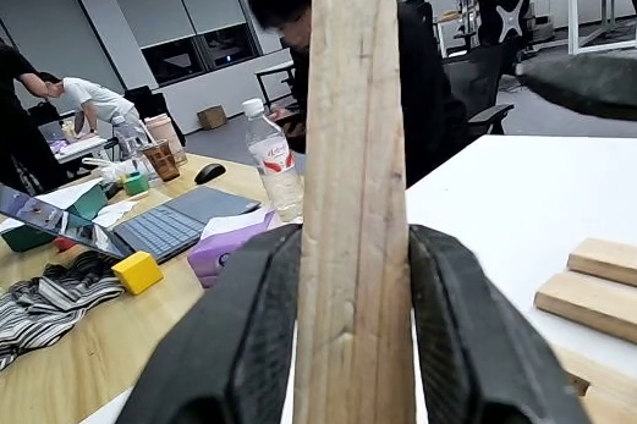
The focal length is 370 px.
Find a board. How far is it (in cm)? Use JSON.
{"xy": [353, 397], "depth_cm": 8.2}
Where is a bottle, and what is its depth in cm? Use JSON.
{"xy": [267, 143], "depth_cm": 58.1}
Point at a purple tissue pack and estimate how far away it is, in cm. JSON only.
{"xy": [207, 257], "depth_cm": 51.9}
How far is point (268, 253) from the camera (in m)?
0.078
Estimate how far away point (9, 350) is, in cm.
52.1
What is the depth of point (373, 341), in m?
0.084
